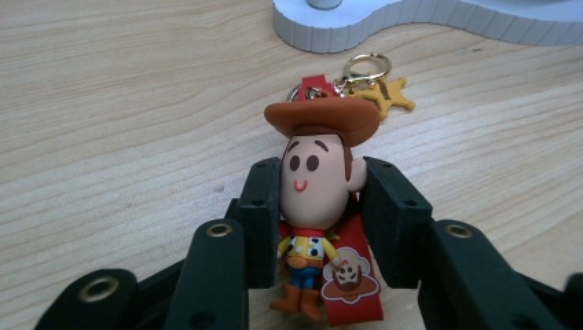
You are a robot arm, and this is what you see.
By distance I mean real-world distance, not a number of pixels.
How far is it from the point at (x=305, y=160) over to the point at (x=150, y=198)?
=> Around 11.3 centimetres.
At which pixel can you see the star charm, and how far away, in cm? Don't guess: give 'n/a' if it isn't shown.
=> (x=389, y=96), 21.2 centimetres
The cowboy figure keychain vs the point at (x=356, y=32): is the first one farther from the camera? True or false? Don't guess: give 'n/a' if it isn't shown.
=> False.
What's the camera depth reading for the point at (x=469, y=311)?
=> Around 5.0 centimetres.
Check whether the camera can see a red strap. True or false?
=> True.
